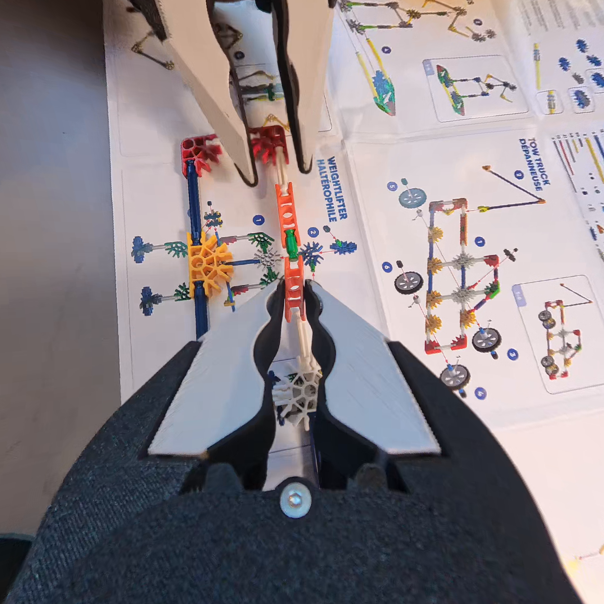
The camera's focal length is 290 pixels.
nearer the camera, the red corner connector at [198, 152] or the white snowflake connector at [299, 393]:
the white snowflake connector
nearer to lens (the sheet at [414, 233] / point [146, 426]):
point [146, 426]
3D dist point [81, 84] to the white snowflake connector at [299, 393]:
234 mm
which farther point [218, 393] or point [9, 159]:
point [9, 159]
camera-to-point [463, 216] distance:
189 mm
